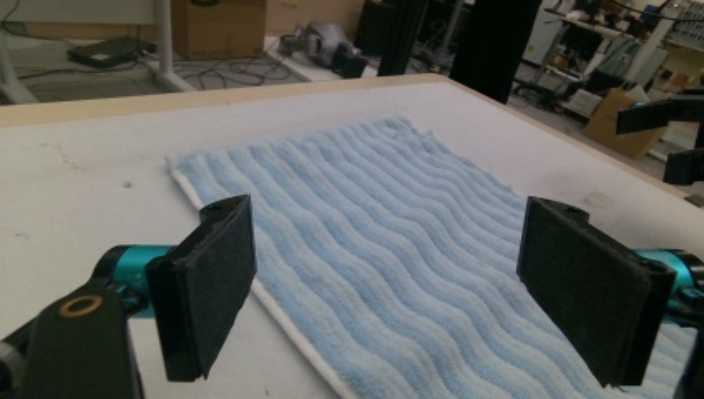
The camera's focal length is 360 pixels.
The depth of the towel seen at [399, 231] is 10 inches.
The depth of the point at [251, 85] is 78 inches.
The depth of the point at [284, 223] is 9 inches.
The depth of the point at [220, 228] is 3 inches.
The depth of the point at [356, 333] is 7 inches.
